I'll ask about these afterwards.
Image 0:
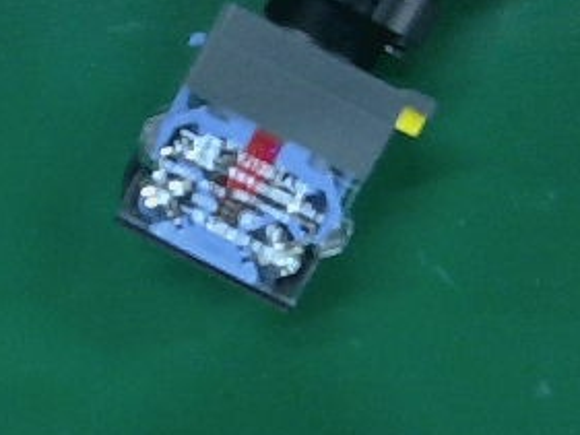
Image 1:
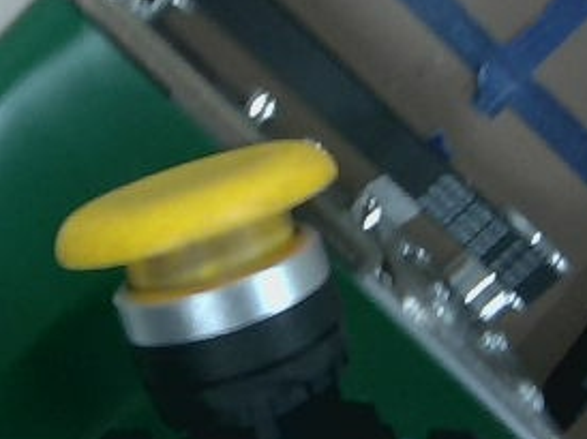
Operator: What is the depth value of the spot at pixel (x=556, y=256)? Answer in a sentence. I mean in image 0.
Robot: The scene depth at the spot at pixel (x=556, y=256) is 7.1 in.
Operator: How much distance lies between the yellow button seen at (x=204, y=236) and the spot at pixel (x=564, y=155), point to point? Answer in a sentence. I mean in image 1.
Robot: distance from the yellow button seen at (x=204, y=236) to the spot at pixel (x=564, y=155) is roughly 5.5 in
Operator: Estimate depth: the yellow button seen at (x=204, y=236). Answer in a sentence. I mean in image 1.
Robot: The distance from the camera to the yellow button seen at (x=204, y=236) comes out to 5.6 in.
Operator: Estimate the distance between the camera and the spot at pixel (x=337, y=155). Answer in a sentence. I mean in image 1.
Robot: The distance between the lens and the spot at pixel (x=337, y=155) is 7.6 in.
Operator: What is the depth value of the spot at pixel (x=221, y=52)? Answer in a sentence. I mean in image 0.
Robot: Measured from the camera, the spot at pixel (x=221, y=52) is 5.9 in away.
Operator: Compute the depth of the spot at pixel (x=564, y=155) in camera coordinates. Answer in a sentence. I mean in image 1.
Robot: In camera coordinates, the spot at pixel (x=564, y=155) has a depth of 10.0 in.
